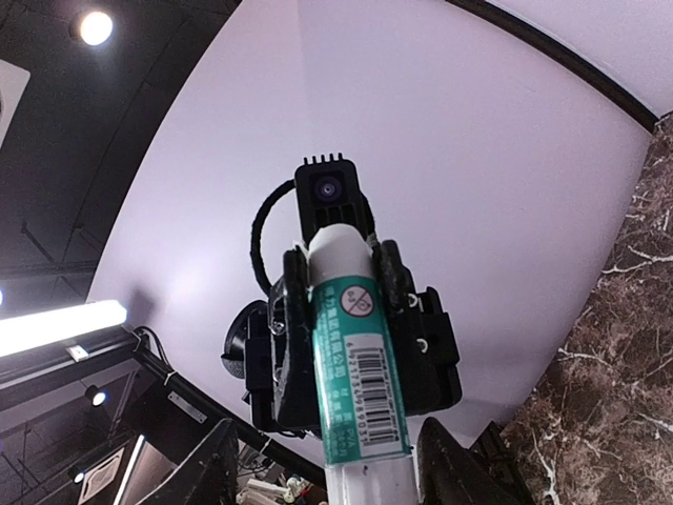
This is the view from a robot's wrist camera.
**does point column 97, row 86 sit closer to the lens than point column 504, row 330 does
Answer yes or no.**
no

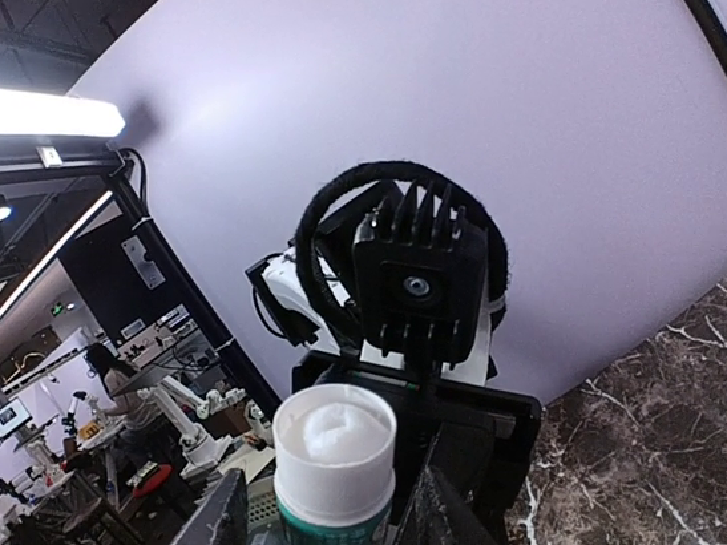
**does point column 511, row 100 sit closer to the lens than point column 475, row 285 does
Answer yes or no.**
no

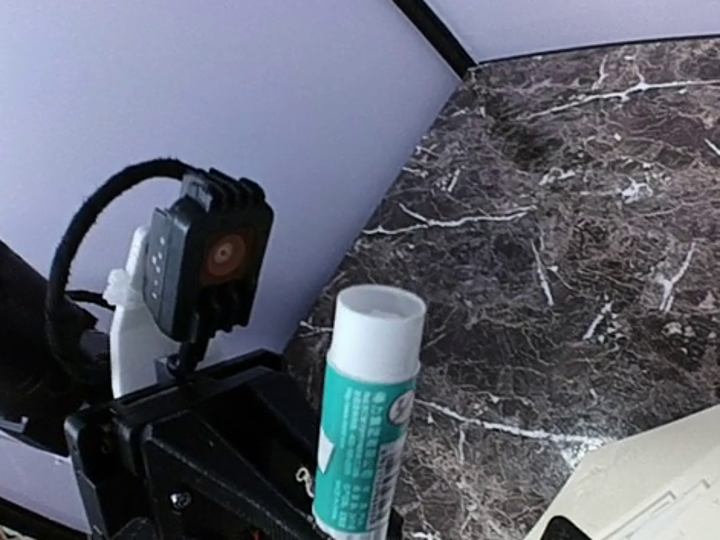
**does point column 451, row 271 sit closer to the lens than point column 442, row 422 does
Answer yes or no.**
no

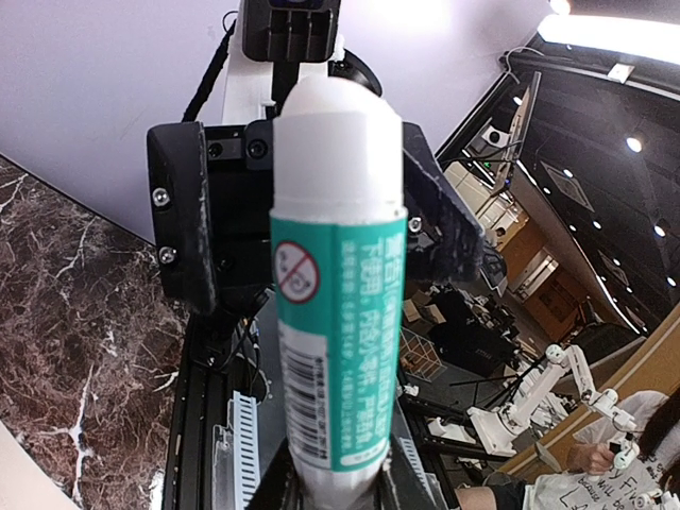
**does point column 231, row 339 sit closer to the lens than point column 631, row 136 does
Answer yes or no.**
yes

